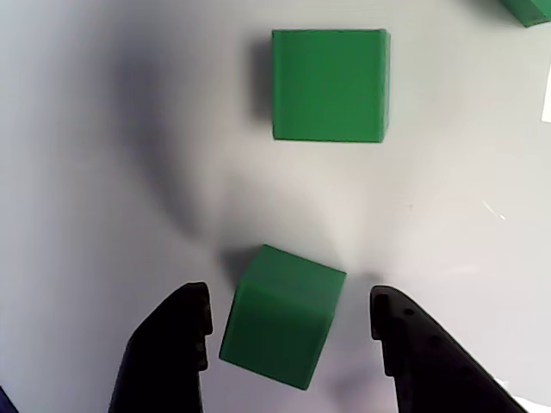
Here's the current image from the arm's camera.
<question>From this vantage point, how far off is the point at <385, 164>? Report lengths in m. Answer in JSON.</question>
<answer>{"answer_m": 0.098}</answer>
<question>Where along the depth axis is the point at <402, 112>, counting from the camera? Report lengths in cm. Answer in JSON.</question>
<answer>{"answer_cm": 9.5}</answer>
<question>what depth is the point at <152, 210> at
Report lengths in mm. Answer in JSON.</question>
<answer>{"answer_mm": 110}</answer>
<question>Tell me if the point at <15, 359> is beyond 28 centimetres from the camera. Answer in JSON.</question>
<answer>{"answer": false}</answer>
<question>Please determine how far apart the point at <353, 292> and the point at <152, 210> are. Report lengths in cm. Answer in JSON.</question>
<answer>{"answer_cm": 5.2}</answer>
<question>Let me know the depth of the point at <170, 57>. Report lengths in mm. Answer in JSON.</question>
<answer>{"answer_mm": 100}</answer>
